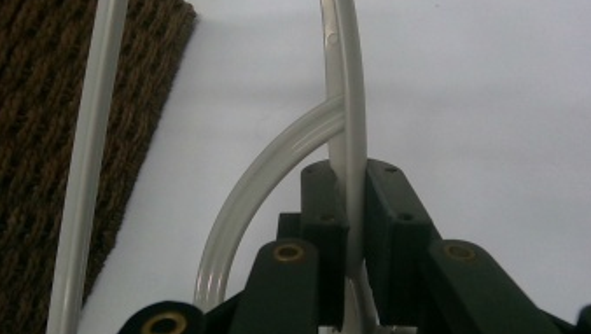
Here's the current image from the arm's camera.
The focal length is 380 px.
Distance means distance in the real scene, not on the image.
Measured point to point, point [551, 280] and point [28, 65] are 10.9 inches apart.
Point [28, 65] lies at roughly 8.1 inches from the camera.
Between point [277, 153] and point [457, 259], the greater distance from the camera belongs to point [277, 153].
